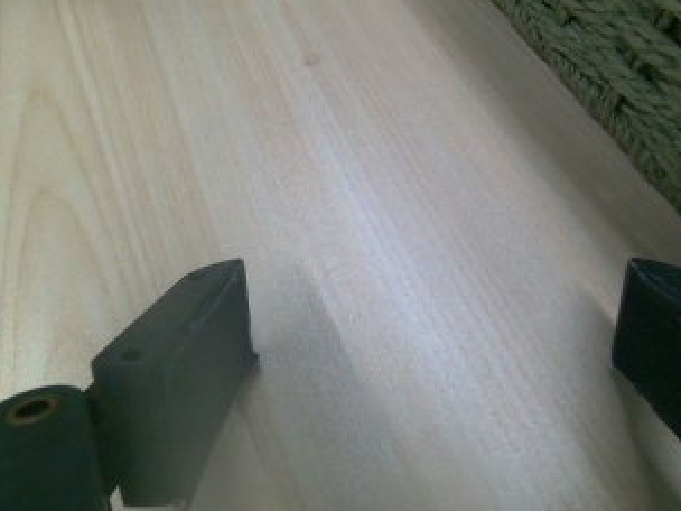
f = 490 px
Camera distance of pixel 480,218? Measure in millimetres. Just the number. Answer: 116
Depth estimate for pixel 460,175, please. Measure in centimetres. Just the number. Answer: 12.3
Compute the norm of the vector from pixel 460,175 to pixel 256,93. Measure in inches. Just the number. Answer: 2.6
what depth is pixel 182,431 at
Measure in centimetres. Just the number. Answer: 6.6
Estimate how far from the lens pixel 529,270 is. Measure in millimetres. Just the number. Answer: 107
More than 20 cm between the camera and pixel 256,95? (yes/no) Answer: No
